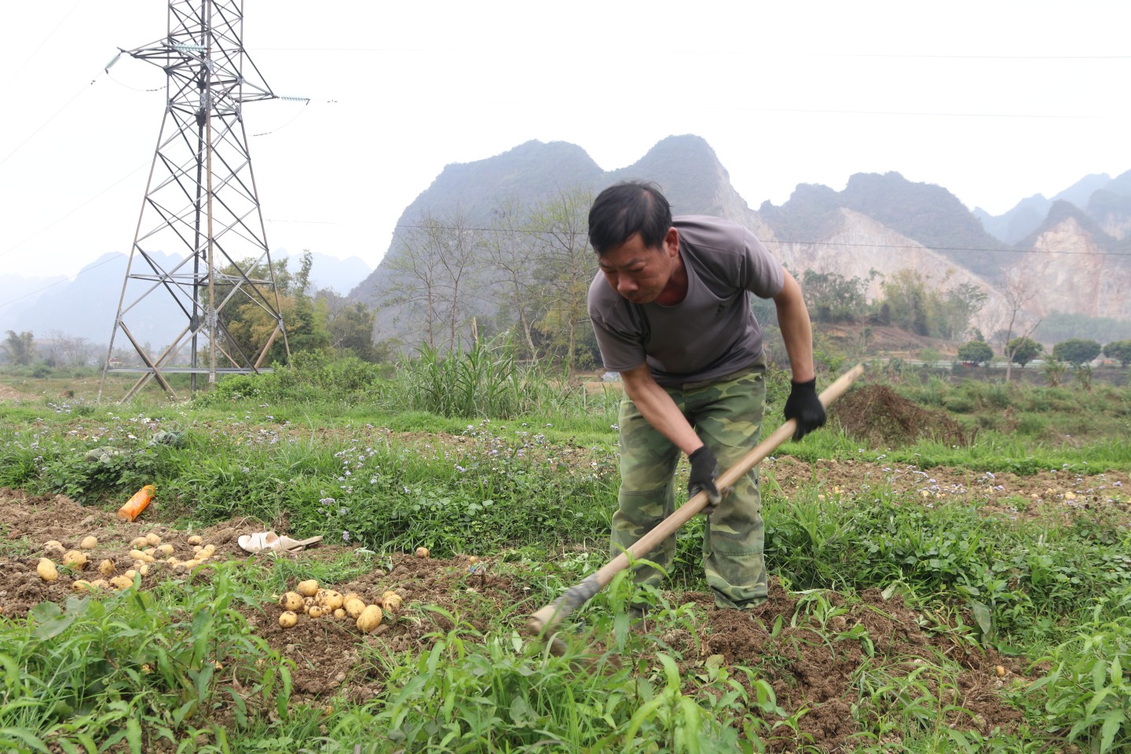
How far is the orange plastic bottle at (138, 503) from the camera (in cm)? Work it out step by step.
Endpoints: (120, 518), (154, 485)
Actual span: about 28.2 cm
Span in pixels = sqrt((154 - 120)^2 + (518 - 485)^2) = 47 px
Focal length: about 710 px
Distance = focal length * actual span / span in pixels = 710 * 28.2 / 47 = 426.0 cm
